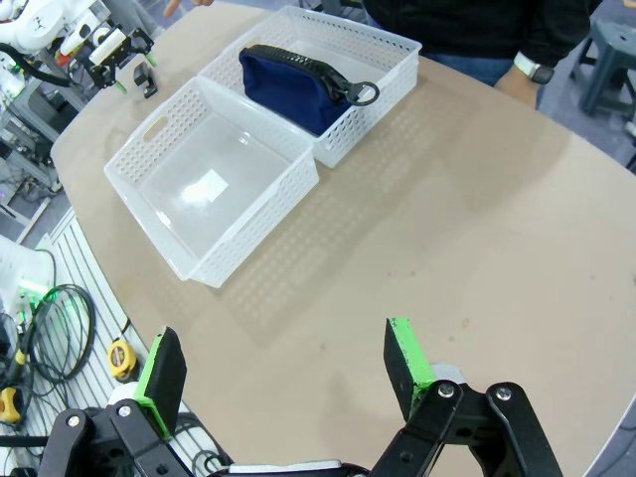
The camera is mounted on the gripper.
Query: Pixel (602, 391) is how far from the camera? Round it.
Result: 27 cm
Query: Check whether pixel (85, 180) lies at a greater depth than pixel (351, 232).
Result: yes
Query: Depth estimate for pixel (517, 138), please. Round it.
Result: 40 cm
Query: How much distance separates the camera from pixel (602, 196)? Round it.
Result: 34 cm
Query: Do you think pixel (80, 188) or pixel (228, 63) is closer to the camera?
Result: pixel (228, 63)
